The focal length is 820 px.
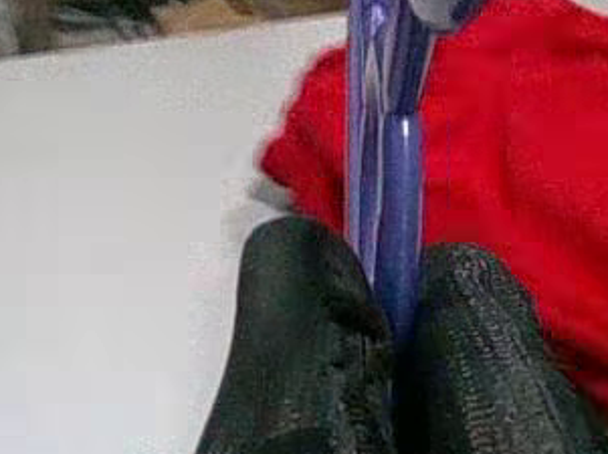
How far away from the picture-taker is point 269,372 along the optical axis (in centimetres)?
6.7

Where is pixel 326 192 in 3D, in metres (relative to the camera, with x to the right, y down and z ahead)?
(0.011, -0.017, 0.404)

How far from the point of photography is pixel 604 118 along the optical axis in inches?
14.76

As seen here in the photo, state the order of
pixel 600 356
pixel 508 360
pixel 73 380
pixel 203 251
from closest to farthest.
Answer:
pixel 508 360 < pixel 600 356 < pixel 73 380 < pixel 203 251

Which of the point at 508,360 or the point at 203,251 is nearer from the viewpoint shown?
the point at 508,360

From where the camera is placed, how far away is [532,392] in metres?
0.065

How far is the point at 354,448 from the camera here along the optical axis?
0.061 m

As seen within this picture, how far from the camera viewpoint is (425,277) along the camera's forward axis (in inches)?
3.34

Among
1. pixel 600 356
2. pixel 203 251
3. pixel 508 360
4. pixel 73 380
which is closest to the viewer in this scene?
pixel 508 360

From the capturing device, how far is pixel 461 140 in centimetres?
37.6

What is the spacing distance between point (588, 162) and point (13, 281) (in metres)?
0.273

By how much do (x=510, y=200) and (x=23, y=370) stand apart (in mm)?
209

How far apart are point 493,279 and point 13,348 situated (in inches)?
12.11

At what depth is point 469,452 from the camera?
0.062 meters

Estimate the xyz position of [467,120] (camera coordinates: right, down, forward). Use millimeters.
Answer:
(78, -51, 389)

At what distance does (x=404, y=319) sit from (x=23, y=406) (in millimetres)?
266

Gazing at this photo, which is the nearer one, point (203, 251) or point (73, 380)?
point (73, 380)

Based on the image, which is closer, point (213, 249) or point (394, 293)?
point (394, 293)

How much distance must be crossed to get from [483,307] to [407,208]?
0.015 m

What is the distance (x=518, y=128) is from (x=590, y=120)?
0.115ft

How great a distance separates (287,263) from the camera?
80 millimetres

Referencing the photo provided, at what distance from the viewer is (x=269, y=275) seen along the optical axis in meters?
0.079

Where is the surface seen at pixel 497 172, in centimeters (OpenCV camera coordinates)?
(8.3, -2.3, 35.2)
